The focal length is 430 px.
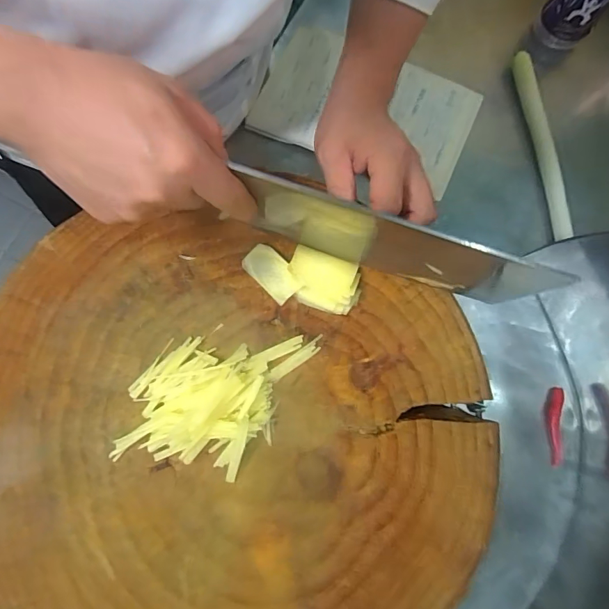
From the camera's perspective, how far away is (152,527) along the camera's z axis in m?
0.31

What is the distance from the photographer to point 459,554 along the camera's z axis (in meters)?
0.33

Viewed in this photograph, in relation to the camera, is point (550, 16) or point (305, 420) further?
point (550, 16)

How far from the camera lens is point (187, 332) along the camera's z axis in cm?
34.6

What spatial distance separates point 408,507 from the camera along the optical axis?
0.33 m

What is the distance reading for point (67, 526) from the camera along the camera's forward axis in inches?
11.96

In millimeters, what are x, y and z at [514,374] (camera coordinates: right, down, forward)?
(228, 73, 504)

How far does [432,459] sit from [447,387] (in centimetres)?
5.6

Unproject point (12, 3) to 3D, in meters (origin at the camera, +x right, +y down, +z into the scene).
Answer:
(-0.159, -0.164, 0.211)

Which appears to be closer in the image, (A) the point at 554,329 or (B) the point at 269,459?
(B) the point at 269,459

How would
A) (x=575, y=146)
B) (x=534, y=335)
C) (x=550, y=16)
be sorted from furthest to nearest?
(x=575, y=146), (x=550, y=16), (x=534, y=335)

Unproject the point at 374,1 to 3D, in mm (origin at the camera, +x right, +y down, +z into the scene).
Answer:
(55, -245, 336)

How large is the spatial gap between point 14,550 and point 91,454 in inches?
2.91

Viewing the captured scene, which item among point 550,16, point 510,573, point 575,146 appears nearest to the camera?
point 510,573

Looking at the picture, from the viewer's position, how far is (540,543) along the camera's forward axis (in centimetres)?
46.0

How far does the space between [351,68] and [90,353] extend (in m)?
0.31

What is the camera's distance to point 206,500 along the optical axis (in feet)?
1.05

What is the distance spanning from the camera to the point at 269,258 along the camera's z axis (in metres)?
0.35

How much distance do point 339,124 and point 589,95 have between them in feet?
1.73

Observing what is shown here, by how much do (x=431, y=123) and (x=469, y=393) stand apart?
34.6 cm

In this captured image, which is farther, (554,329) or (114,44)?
(554,329)

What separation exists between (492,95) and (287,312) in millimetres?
455

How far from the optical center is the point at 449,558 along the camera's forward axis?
32.7 centimetres
